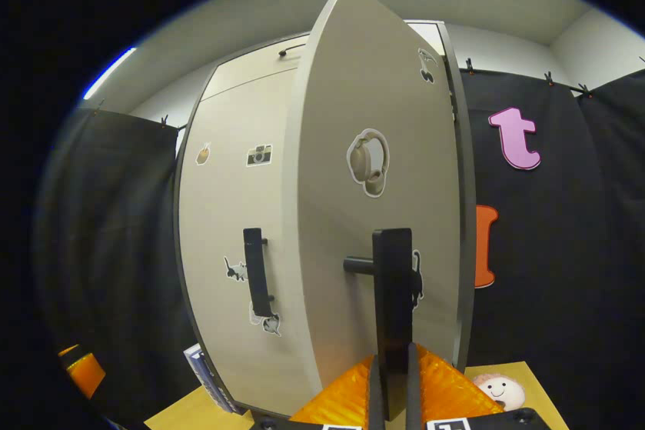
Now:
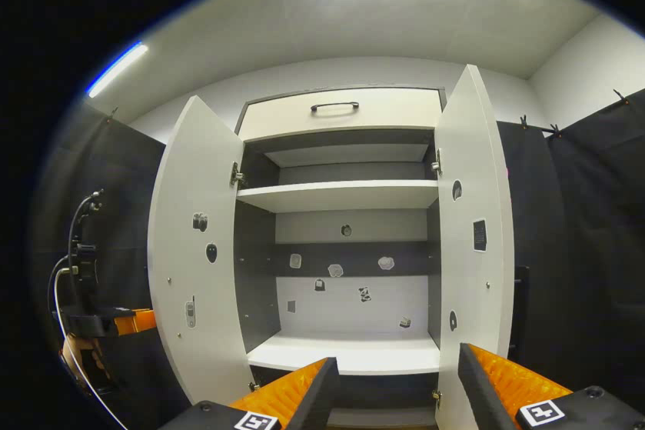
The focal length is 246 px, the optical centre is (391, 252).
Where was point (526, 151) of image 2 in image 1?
[554, 108]
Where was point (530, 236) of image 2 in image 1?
[561, 202]
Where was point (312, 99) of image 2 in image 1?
[281, 46]
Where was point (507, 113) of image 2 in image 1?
[532, 71]
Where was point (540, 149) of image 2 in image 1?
[571, 107]
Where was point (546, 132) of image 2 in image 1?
[575, 91]
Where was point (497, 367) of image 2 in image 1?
on the gripper
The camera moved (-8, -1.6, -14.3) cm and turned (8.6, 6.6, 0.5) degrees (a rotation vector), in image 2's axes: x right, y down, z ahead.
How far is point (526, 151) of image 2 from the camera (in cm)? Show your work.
In image 1: (554, 108)
Lens distortion: too large to triangulate
Depth ≈ 102.1 cm
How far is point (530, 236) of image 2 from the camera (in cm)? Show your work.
In image 1: (561, 202)
Lens distortion: too large to triangulate
Depth ≈ 97.9 cm
